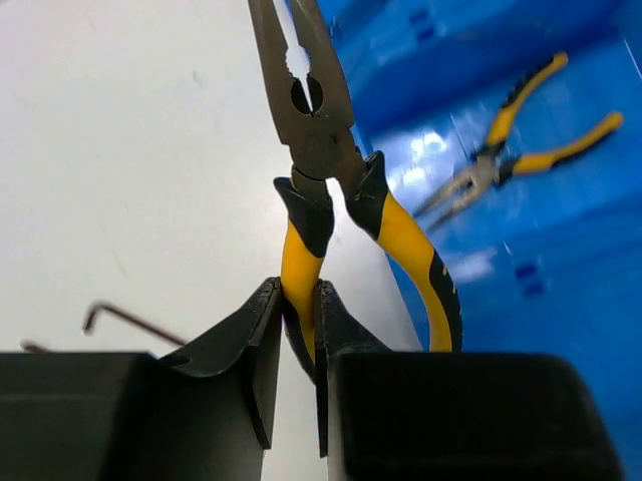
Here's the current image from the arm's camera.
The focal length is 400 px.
> Does the surface at x=560, y=60 appear closer to the camera than the surface at x=94, y=134 in this picture?
yes
> If you measured from the camera, would the surface at x=253, y=76 or the surface at x=327, y=129 be closer?
surface at x=327, y=129
> What's the camera depth reading for the surface at x=621, y=130, in cm? Number only.
29.2
> I need to know: is the surface at x=409, y=67 over 10 centimeters from the camera?
yes
> What's the depth of the surface at x=452, y=204 in this frame, in cm? Number only.
31.0
> Could you tell me how far apart the surface at x=560, y=60 and the surface at x=327, y=129 really are, in cm? Number only.
27.4
